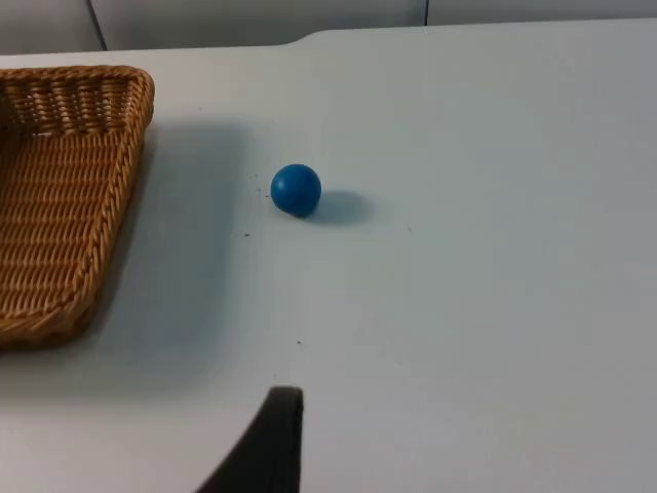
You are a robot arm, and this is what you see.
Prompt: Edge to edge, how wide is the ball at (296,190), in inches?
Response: 1.6 inches

